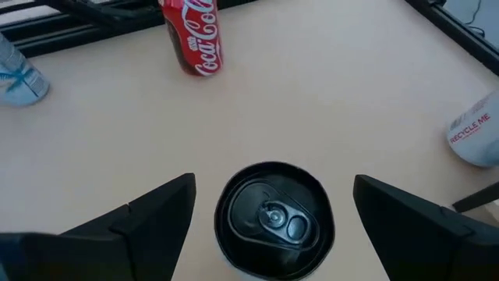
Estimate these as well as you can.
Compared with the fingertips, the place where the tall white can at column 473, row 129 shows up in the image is higher.
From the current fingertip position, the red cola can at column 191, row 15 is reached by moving 3.1 inches left, 3.5 inches up and 8.4 inches forward.
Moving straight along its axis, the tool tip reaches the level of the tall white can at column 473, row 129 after 6.4 inches.
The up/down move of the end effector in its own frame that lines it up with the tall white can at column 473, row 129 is 1.0 inches down.
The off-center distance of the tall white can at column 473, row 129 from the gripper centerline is 9.0 inches right.
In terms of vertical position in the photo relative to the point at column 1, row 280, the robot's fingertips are further up.
